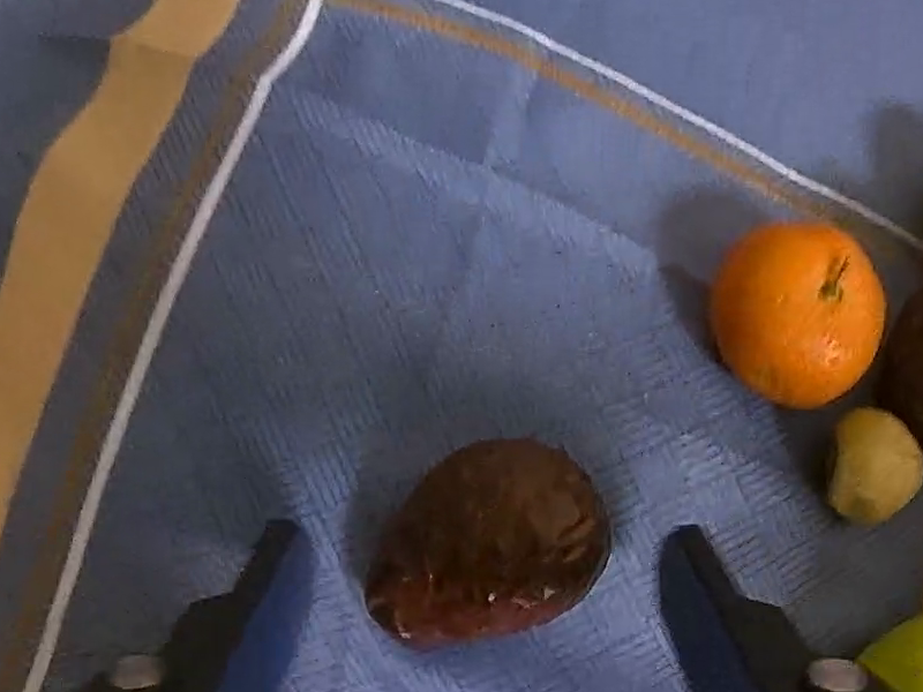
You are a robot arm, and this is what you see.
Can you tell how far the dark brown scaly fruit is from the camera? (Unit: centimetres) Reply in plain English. Its depth is about 11.1 centimetres.
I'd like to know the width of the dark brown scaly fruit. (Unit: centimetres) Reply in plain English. Roughly 4.1 centimetres.
